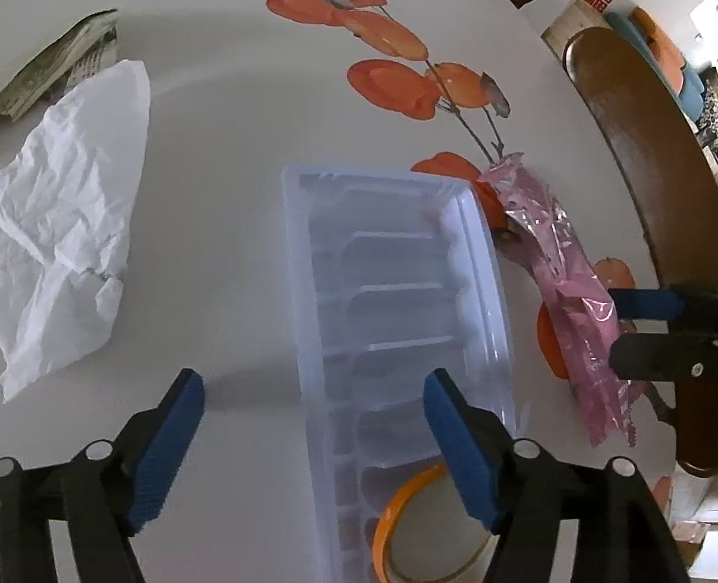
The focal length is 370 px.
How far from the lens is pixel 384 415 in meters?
0.131

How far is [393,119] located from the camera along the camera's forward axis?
0.179 metres

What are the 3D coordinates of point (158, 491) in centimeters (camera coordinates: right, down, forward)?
(-4.5, 4.7, 6.7)

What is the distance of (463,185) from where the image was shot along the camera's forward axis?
0.151m

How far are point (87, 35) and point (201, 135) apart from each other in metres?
0.092

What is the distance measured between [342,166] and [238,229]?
2.23 inches

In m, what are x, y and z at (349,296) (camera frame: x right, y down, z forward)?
(-0.003, 0.002, 0.137)

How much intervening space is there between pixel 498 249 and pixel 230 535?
174 mm

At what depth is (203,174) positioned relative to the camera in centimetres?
13.5

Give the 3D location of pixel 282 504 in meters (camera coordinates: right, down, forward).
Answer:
(-0.025, 0.076, 0.112)

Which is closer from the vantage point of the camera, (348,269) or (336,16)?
(348,269)

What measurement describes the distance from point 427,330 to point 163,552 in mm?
133

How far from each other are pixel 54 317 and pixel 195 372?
0.177 ft

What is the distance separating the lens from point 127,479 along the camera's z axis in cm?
5.9

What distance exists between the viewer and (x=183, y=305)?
12.0 centimetres

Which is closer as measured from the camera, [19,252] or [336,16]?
[19,252]

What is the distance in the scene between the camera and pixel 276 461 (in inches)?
4.58

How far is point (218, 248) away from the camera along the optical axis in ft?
0.426

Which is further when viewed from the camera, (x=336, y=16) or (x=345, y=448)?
(x=336, y=16)

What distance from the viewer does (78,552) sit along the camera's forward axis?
36mm

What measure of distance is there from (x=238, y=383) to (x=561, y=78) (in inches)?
15.58
